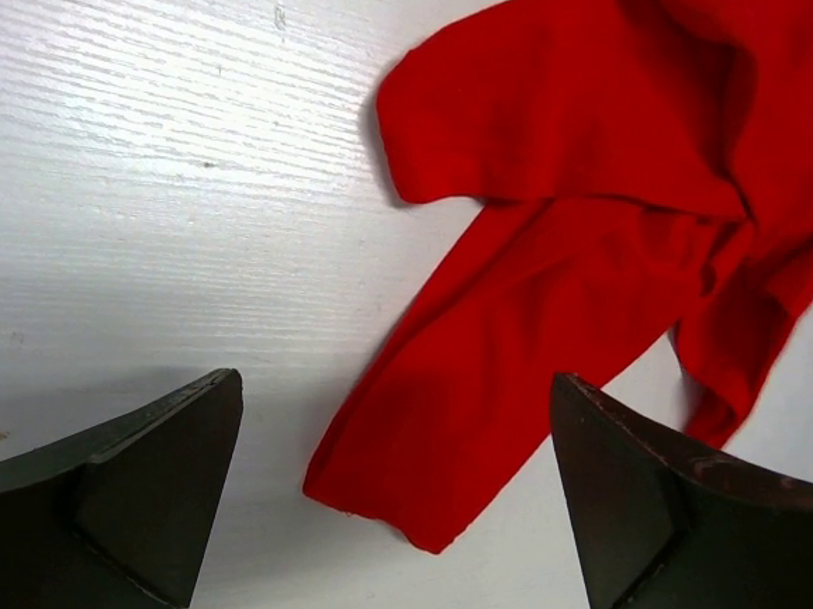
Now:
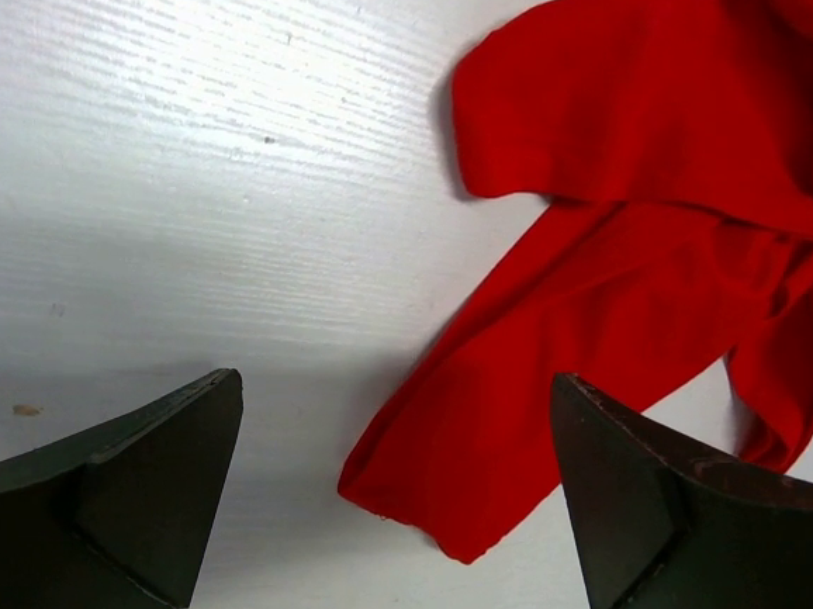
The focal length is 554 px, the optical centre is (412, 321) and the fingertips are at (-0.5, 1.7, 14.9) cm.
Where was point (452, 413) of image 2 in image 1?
[406, 408]
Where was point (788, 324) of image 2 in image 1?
[723, 300]
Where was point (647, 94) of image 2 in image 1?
[563, 98]
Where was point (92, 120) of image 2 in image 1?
[38, 158]
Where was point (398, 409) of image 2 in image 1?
[355, 409]
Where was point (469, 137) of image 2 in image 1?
[397, 148]
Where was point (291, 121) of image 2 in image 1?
[228, 146]
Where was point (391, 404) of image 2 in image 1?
[348, 404]
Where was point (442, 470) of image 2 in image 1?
[402, 463]
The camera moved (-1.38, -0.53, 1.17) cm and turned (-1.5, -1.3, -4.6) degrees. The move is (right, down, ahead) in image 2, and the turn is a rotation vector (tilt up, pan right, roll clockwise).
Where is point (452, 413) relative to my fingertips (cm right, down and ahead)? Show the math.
Match in image 1: (406, 408)
Lens distortion: small
Without the rotation = (406, 408) rotated by (1.5, 1.3, 4.6) degrees = (412, 393)
Disparity in x = 412 − 452 = -40 px
Pixels from centre = 412 − 412 = 0 px
Depth = (focal length × move right − pixels from centre × move ahead) ÷ disparity = (554 × (-1.38) − 0 × 1.17) ÷ (-40) = (-764.52 − 0) ÷ (-40) = -764.52 ÷ (-40) = 19.1 cm
Right of the camera = (x − centre x) × depth ÷ focal length = (452 − 412) × 19.1 ÷ 554 = 1.4 cm
Down from the camera = (y − centre y) × depth ÷ focal length = (413 − 321) × 19.1 ÷ 554 = 3.2 cm
From the fingertips = (right, down, depth) − fingertips = (1.4, 3.2, 19.1) − (-0.5, 1.7, 14.9) = (1.9, 1.5, 4.2) cm
Between the fingers? no
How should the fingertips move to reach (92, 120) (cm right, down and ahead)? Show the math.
Match in image 1: (38, 158)
Lens distortion: small
Without the rotation = (38, 158) rotated by (1.5, 1.3, 4.6) degrees = (68, 116)
Disparity in x = 68 − 92 = -24 px
Pixels from centre = 68 − 412 = -344 px
Depth = (focal length × move right − pixels from centre × move ahead) ÷ disparity = (554 × (-1.38) − (-344) × 1.17) ÷ (-24) = (-764.52 − (-402.48)) ÷ (-24) = -362.04 ÷ (-24) = 15.1 cm
Right of the camera ≈ -8.9 cm
Down from the camera ≈ -5.6 cm
From the fingertips = (right, down, depth) − fingertips = (-8.9, -5.6, 15.1) − (-0.5, 1.7, 14.9) = (-8.4, -7.3, 0.2) cm
Between the fingers? no
